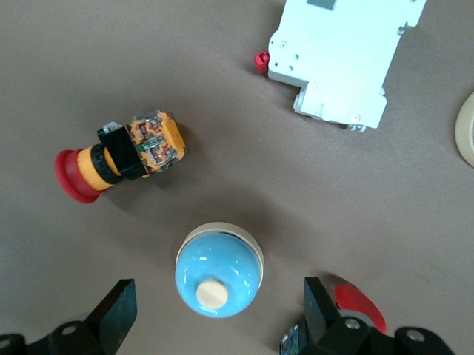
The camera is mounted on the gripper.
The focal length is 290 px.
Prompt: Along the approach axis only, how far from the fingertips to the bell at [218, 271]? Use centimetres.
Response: approx. 1.6 centimetres

